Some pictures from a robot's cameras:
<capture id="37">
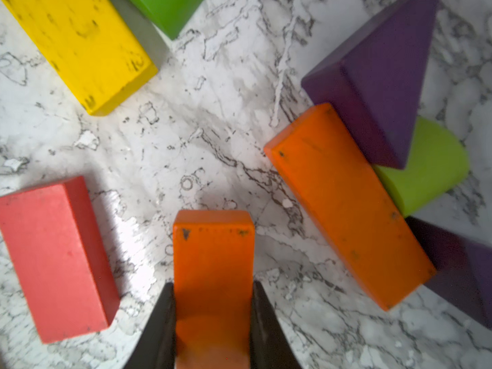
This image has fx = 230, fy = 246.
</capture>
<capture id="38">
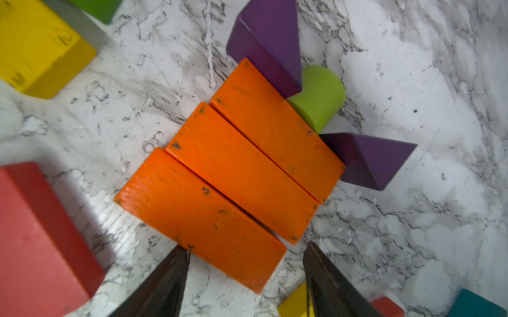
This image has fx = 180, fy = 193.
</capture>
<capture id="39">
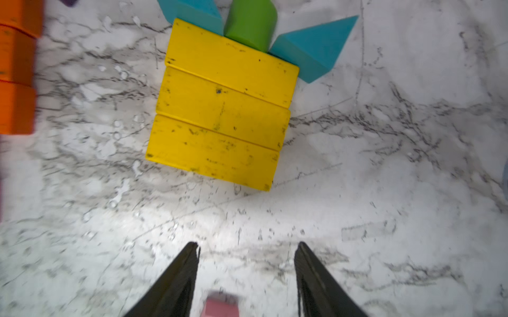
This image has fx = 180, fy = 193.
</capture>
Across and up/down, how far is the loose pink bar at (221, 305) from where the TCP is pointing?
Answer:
left by 2.2 cm, down by 8.2 cm
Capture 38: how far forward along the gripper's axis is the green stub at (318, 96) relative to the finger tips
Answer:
approx. 4.4 cm
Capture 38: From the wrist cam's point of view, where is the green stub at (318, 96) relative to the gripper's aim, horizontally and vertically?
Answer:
right by 4.0 cm, up by 7.0 cm
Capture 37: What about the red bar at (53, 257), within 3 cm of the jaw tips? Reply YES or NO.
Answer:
NO
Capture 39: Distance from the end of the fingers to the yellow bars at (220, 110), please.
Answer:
approx. 8.6 cm
